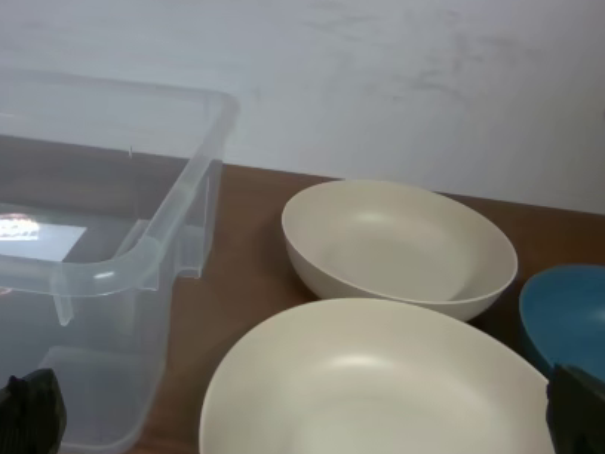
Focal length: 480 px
Q1. Which is more close to camera, point (168, 55) or point (564, 300)?
A1. Point (564, 300), it seems.

Q2. Point (423, 114) or point (107, 429): which one is nearer the camera?
A2. Point (107, 429), I think.

Q3. Estimate how far from the lens point (260, 214) is. In centimeters, please.
A3. Roughly 50.9 cm from the viewpoint.

Q4. Length of the straight line joining point (168, 55) and point (107, 429)? In centimeters, please.
A4. The distance is about 45.1 cm.

Q5. Next, the distance between point (423, 114) and point (224, 309). In centimeters, please.
A5. I get 35.9 cm.

Q6. How much distance separates the camera from point (224, 309)? In centimeters, please.
A6. Point (224, 309) sits about 37.4 cm away.

Q7. Between point (175, 319) and point (564, 300), what's the distance? In centimeters, please.
A7. Looks like 30.4 cm.

Q8. What is the distance between the camera and point (175, 319)? In centimeters, please.
A8. Roughly 35.8 cm.

